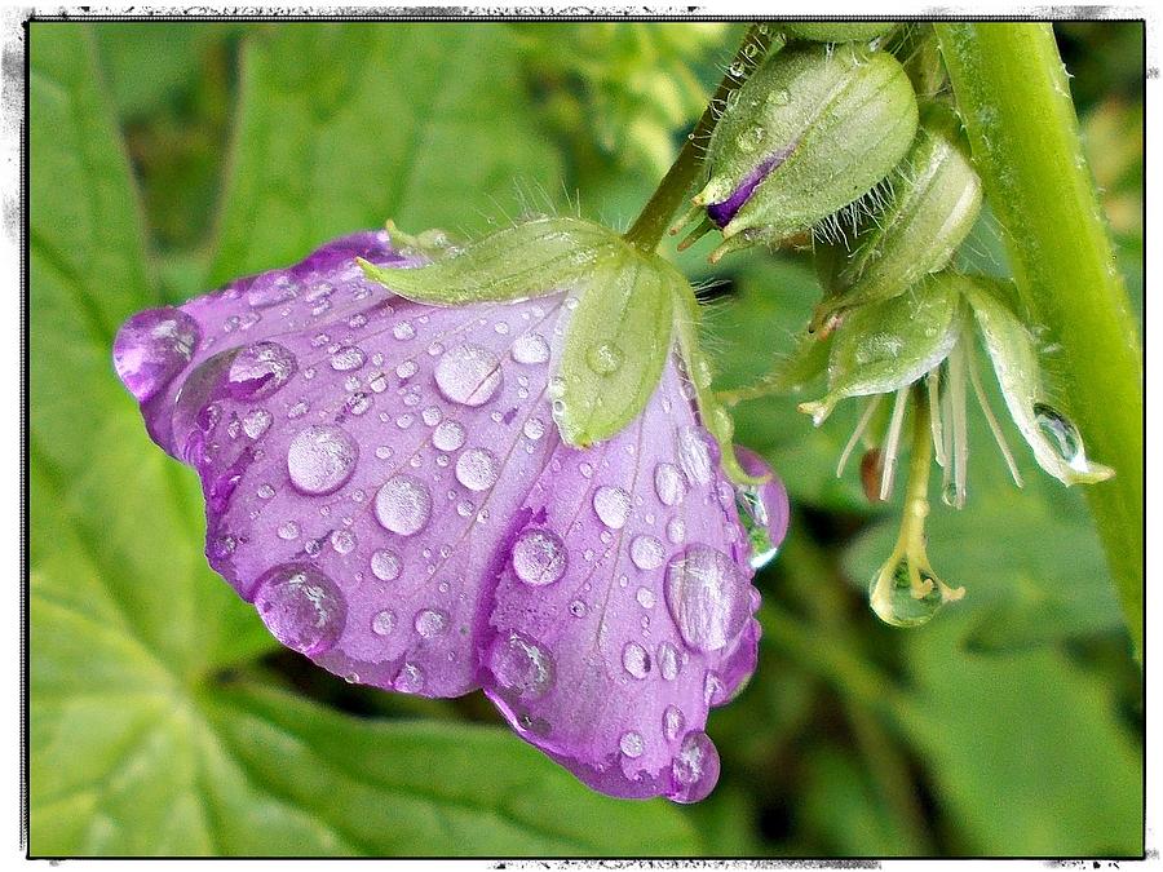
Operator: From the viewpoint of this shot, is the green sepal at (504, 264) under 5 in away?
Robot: yes
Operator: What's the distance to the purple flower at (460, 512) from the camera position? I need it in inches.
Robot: Approximately 2.7 in.
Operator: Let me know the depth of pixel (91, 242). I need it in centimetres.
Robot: 10.7 cm, roughly.
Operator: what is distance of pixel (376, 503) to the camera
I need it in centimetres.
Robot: I'd estimate 6.9 cm.
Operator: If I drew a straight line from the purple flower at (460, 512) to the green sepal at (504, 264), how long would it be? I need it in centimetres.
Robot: That's roughly 1.1 cm.
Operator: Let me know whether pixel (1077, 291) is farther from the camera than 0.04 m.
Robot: yes
